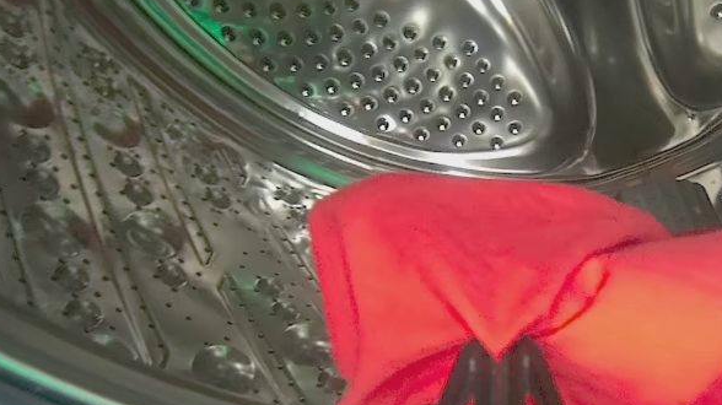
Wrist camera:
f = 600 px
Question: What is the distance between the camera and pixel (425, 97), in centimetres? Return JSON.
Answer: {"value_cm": 40.1}

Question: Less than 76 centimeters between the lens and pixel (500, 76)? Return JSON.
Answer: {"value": true}

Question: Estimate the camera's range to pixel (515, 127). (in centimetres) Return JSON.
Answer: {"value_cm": 40.4}

